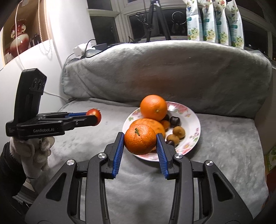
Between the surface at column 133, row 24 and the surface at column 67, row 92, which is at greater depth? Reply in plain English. That's the surface at column 133, row 24.
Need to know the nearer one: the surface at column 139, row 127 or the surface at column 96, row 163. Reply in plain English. The closer one is the surface at column 96, row 163.
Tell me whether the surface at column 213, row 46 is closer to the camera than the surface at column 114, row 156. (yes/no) No
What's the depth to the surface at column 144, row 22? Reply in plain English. Estimated at 25.9 centimeters.
